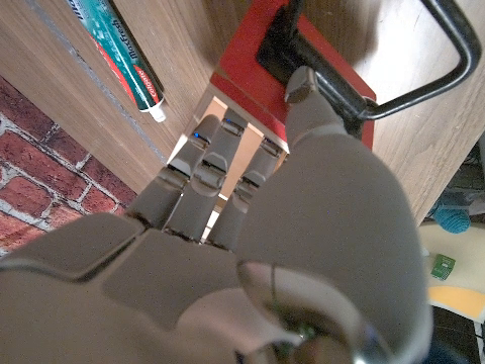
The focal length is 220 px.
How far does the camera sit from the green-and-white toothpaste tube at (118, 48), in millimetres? 250 millimetres or so.
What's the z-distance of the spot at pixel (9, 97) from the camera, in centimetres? 45 centimetres, roughly.
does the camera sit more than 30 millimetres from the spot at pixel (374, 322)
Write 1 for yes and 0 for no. 1
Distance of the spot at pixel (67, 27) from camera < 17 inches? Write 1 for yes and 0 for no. 1
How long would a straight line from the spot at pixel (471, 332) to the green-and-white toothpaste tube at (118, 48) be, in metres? ~2.39 metres
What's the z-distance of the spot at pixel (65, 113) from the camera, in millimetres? 463 millimetres.
